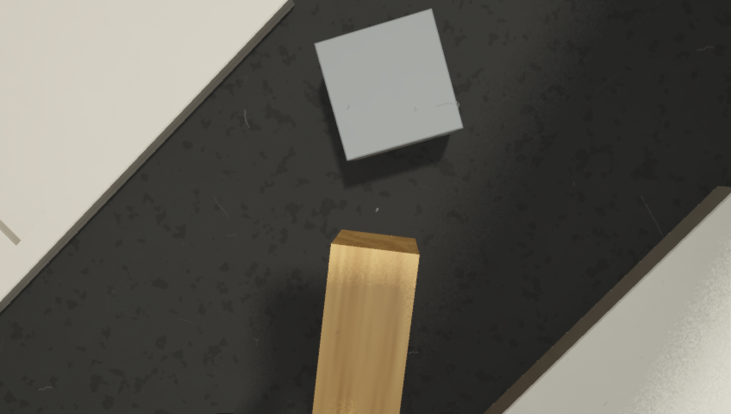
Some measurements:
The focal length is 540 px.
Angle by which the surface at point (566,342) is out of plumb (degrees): 0°
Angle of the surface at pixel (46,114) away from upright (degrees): 90°
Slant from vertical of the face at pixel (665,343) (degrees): 90°
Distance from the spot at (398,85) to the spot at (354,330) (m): 0.077 metres
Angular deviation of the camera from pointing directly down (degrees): 6°
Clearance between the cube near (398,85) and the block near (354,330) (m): 0.026 metres
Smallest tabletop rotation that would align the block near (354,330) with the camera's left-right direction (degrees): 83°
